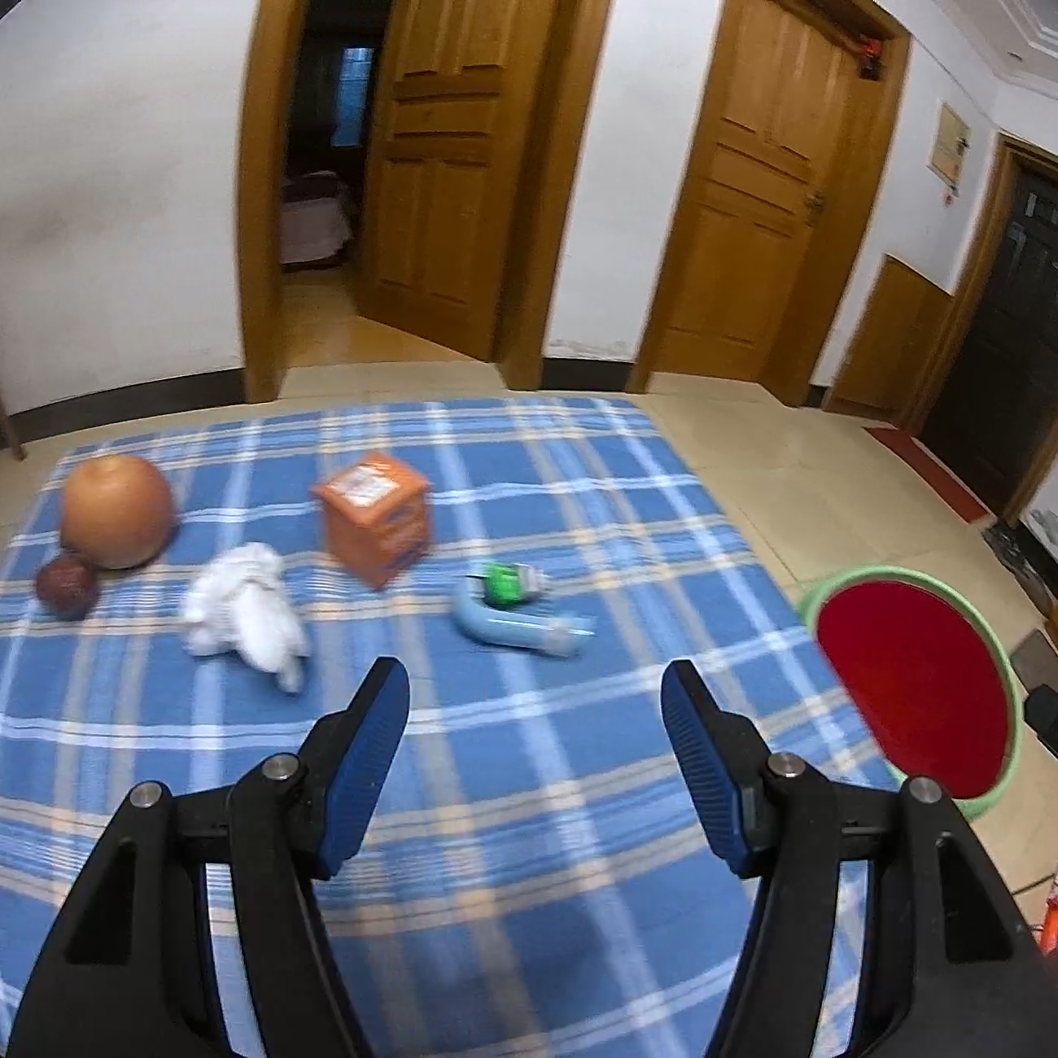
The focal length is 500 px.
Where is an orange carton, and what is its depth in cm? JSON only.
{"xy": [376, 517], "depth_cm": 22.7}
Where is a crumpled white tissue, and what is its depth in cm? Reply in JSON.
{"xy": [246, 610], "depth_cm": 18.2}
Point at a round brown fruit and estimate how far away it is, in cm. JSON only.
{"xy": [115, 509], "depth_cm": 19.9}
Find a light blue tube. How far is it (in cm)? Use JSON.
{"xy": [518, 627], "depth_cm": 23.5}
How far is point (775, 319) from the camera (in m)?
2.00
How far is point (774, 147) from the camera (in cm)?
137.2
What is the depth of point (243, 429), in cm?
34.4
